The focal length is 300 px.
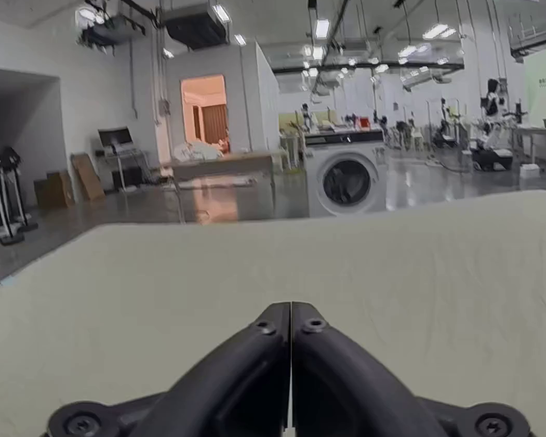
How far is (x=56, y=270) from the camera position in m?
0.72

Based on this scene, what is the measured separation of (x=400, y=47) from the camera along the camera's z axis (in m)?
7.23

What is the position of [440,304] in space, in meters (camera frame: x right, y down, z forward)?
(0.298, 0.165, 0.466)

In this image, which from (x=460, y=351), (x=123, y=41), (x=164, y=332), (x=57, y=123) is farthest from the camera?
(x=123, y=41)

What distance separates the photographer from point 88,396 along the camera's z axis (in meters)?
0.33

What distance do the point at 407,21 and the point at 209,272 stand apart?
30.829ft

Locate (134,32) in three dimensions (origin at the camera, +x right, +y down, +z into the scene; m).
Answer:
(-3.085, -3.887, 5.036)

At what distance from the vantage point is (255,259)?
2.499 ft

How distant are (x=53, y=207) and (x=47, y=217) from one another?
0.82 metres

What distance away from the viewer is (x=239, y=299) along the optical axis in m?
0.58

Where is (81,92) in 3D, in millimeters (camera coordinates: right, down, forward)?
(-3835, -2333, 4651)

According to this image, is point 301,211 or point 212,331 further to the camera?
point 301,211

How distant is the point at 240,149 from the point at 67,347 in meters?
6.79

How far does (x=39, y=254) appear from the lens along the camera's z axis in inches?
92.84

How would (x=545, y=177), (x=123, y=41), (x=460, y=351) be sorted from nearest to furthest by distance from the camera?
(x=460, y=351) → (x=545, y=177) → (x=123, y=41)

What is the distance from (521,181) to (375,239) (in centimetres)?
406.9

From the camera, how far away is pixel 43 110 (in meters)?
4.21

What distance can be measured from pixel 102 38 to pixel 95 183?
10.266ft

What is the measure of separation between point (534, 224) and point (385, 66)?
26.286 feet

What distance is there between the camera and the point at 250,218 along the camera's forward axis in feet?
10.34

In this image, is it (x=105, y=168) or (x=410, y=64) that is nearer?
(x=105, y=168)

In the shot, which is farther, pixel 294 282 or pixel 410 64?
pixel 410 64

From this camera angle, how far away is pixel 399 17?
7.11 m
